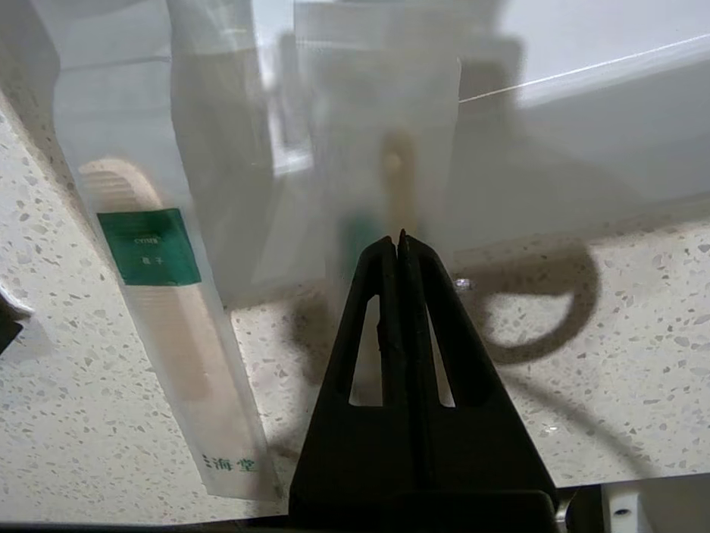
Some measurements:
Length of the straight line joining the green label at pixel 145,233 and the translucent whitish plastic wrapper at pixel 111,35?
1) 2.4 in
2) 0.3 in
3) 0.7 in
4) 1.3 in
1)
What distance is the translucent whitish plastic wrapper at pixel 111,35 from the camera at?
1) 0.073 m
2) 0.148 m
2)
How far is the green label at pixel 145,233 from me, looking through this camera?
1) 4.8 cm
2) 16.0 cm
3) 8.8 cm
2)
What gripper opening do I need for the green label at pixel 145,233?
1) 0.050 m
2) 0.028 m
2)
